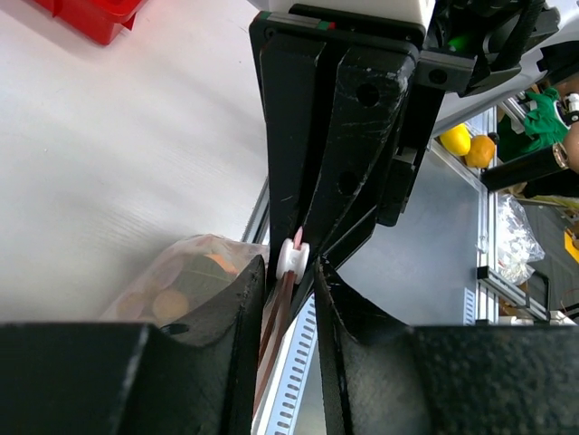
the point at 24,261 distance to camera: 34 cm
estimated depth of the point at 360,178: 13 cm
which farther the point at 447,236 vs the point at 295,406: the point at 447,236
